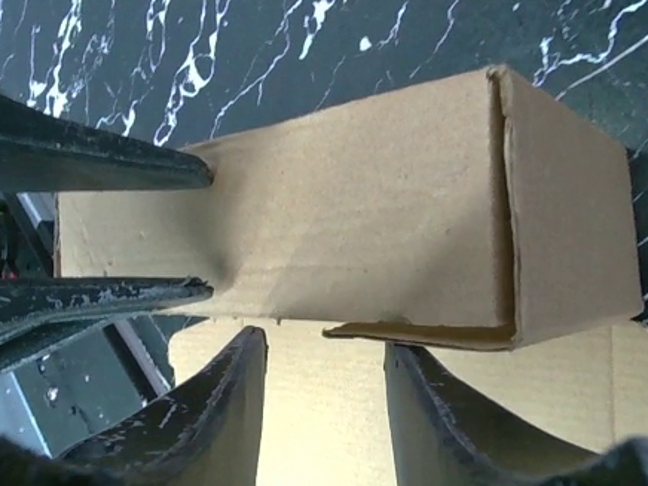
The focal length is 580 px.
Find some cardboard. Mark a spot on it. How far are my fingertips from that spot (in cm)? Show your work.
Where the fingertips would meet: pixel (327, 344), depth ≈ 14.9 cm
Cardboard: pixel (452, 210), depth ≈ 11.5 cm
Ahead = object depth − fingertip depth = 11.5 − 14.9 = -3.4 cm
Right of the fingertips ≈ 2.5 cm
Down from the fingertips ≈ -3.1 cm
Straight-line distance = √(ahead² + right² + down²) = √((-3.4)² + 2.5² + (-3.1)²) = 5.2 cm
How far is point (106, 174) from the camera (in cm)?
15.2
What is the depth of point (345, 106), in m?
0.132
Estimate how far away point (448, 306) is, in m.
0.116
